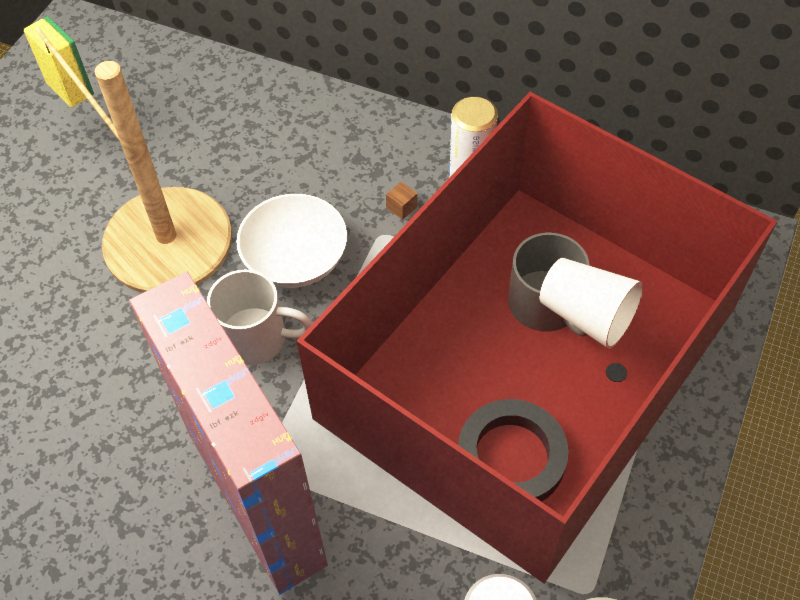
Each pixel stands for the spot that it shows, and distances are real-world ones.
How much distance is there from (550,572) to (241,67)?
2.615ft

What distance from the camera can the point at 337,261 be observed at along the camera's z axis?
1.176 meters

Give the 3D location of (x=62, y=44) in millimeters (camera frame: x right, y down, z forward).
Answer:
(-382, -289, 1159)

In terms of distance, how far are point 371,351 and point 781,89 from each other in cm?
59.5

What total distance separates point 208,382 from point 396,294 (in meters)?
0.330

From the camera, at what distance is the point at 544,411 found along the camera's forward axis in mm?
1088

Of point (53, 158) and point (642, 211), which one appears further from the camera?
point (53, 158)

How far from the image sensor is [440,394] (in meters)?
1.127

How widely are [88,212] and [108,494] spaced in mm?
380

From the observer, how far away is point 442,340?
1.164 m

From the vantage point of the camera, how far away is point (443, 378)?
3.734 feet

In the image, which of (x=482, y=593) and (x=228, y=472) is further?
(x=482, y=593)

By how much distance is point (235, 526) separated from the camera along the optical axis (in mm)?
1055

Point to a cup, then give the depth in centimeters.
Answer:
(592, 299), 102.7 centimeters

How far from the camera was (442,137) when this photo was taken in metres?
1.331

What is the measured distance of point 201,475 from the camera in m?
1.085

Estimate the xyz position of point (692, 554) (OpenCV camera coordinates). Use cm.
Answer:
(29.4, 25.6, 103.1)

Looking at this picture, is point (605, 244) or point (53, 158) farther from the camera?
point (53, 158)
